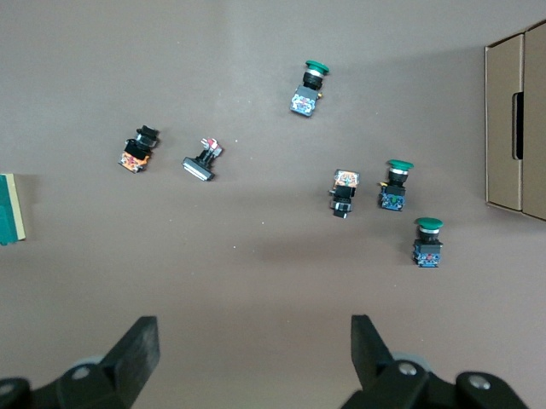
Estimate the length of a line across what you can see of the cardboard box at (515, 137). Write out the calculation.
Real size: about 24.0 cm
Edges: (515, 34), (515, 210)
Size in the image = 210 - 34 = 176 px
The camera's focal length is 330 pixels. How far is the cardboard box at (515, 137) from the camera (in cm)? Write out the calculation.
Depth = focal length * real size / size in the image = 330 * 24.0 / 176 = 45.0 cm
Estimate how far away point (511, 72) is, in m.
0.45
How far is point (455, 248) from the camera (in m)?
0.57
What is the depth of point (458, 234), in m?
0.56
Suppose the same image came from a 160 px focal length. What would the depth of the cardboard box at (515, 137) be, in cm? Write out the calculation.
Depth = focal length * real size / size in the image = 160 * 24.0 / 176 = 21.8 cm
